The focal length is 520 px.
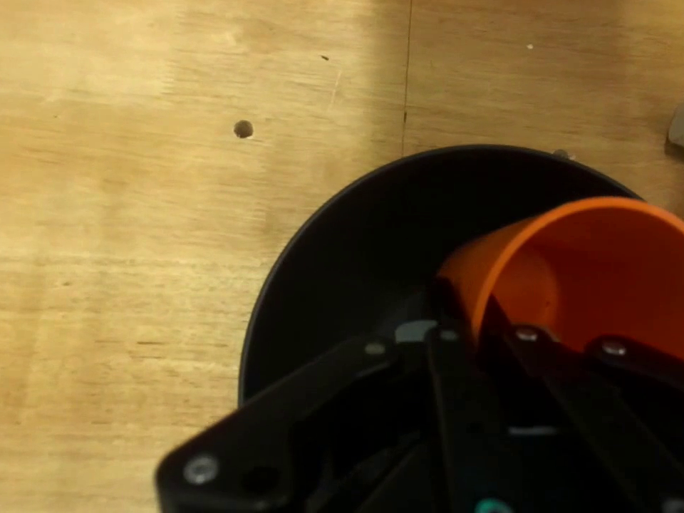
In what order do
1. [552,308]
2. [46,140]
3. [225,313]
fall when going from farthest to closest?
[46,140] → [225,313] → [552,308]

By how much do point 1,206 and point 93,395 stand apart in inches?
4.08

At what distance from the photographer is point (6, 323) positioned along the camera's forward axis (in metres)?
0.245

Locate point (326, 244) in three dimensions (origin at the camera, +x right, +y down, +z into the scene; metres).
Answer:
(-0.006, -0.004, 0.196)

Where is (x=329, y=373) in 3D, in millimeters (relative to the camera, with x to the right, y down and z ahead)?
(-3, 25, 111)

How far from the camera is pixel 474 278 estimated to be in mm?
152

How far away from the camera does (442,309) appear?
0.143 m

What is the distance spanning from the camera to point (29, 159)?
265 millimetres

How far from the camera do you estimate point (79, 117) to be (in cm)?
27.1

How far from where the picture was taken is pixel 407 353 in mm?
128

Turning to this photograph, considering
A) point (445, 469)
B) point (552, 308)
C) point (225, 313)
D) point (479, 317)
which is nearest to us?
point (445, 469)

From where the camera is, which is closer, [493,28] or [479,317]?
[479,317]

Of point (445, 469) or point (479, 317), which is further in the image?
point (479, 317)

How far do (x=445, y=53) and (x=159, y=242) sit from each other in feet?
0.581

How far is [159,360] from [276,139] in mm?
120

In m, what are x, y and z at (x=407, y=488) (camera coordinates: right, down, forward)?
(0.010, 0.037, 0.083)

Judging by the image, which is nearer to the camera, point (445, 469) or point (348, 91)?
point (445, 469)

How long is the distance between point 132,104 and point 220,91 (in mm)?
45

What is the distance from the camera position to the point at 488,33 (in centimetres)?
28.1

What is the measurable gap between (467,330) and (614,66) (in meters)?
0.220

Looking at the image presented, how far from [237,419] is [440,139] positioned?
0.668 ft

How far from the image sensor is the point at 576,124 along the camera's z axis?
10.53 inches

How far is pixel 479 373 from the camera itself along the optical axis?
103 mm
